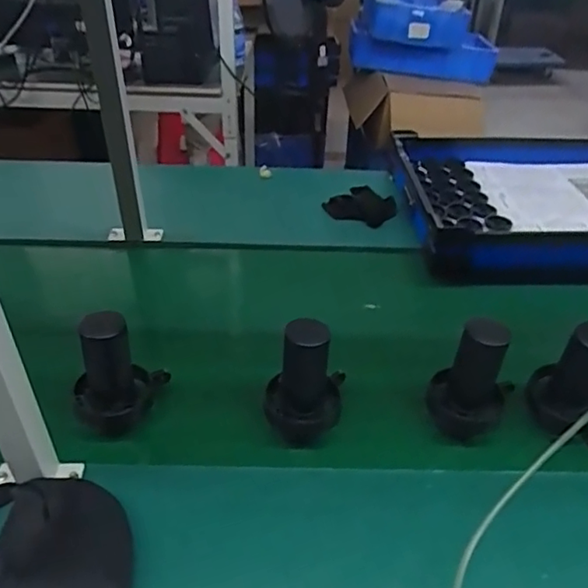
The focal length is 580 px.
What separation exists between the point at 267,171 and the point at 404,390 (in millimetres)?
734

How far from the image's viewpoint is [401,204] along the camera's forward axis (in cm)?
129.1

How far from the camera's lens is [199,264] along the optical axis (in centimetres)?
160.3

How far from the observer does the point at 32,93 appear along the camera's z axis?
6.000ft

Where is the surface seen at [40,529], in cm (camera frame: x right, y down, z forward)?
(-25.7, 23.9, 58.3)

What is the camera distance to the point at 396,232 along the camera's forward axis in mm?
1231

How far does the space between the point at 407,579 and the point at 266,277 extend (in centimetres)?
104.6

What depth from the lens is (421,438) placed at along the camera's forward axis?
0.838 metres

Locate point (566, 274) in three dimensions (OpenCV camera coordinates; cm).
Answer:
(52.5, -3.8, 110.8)

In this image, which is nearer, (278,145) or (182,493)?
(182,493)

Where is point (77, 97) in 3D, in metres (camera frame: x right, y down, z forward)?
(-0.688, -0.624, 1.826)

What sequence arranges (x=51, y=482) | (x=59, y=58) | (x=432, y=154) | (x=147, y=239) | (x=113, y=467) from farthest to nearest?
(x=59, y=58) > (x=432, y=154) > (x=147, y=239) > (x=113, y=467) > (x=51, y=482)

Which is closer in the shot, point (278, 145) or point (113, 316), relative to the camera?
point (113, 316)

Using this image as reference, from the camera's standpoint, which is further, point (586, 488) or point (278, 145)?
point (278, 145)

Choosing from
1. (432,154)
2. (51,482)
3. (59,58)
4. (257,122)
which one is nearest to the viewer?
(51,482)

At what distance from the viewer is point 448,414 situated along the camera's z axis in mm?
766

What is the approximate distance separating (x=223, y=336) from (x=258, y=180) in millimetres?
662

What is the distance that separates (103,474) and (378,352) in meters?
0.435

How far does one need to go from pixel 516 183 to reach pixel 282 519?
95.1 cm

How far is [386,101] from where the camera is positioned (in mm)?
2456

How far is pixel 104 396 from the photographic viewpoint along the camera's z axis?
2.391ft

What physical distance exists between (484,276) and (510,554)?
57.0 centimetres

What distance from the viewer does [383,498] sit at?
677mm
